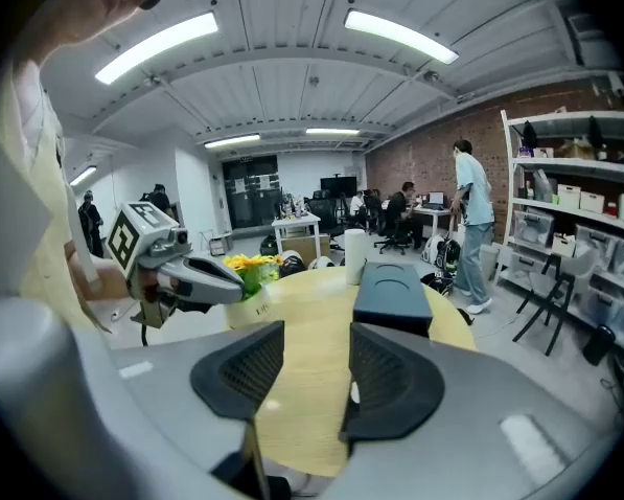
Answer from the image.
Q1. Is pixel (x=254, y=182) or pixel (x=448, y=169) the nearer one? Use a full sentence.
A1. Between pixel (x=254, y=182) and pixel (x=448, y=169), the one that comes first in depth is pixel (x=448, y=169).

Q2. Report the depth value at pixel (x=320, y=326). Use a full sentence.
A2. Seen from the camera, pixel (x=320, y=326) lies at a depth of 34 cm.

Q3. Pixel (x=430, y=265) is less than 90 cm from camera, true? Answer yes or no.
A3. no

